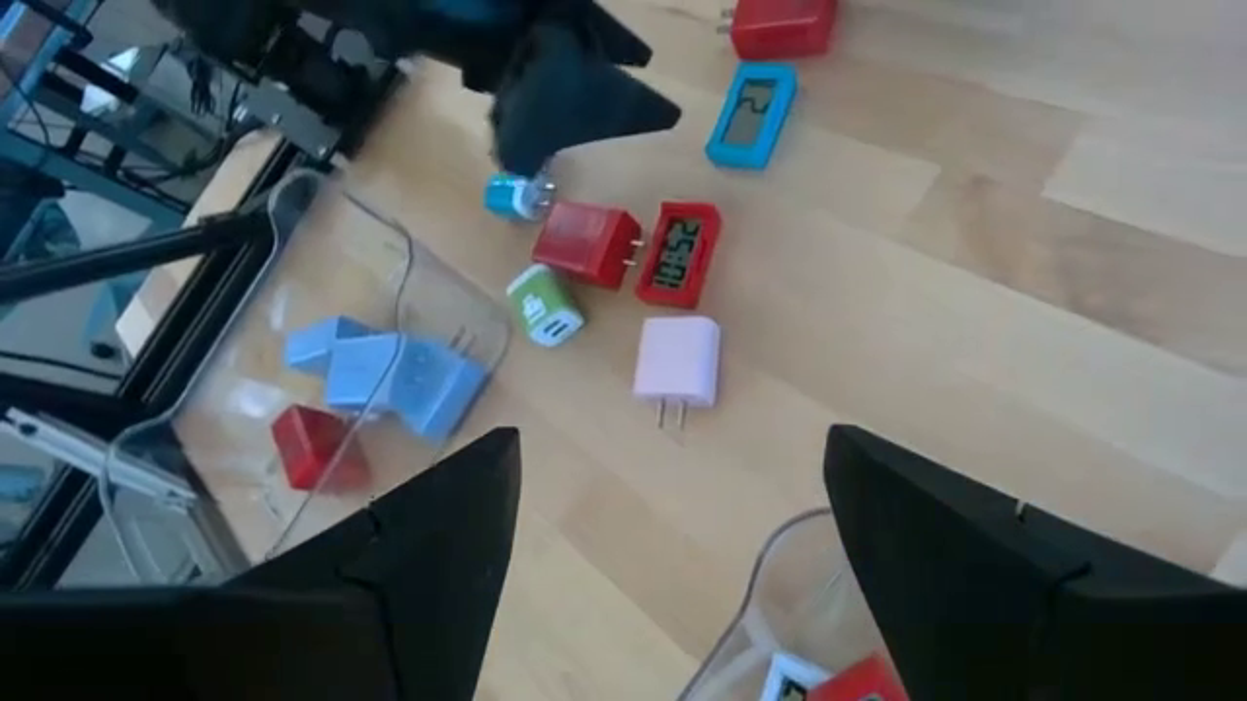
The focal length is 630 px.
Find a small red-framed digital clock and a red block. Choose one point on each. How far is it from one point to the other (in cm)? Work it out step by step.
Small red-framed digital clock: at (686, 232), depth: about 37.9 cm
Red block: at (581, 246), depth: about 39.3 cm
Difference in the image plane: about 6.4 cm
Depth difference = 39.3 - 37.9 = 1.4 cm
Straight-line distance = sqrt(difference in the image plane^2 + depth difference^2) = sqrt(6.4^2 + 1.4^2) = 6.6 cm
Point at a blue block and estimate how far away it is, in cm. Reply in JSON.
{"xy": [308, 343], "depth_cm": 45.0}
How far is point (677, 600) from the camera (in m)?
0.326
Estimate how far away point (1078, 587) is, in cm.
5.7
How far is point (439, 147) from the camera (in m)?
0.532
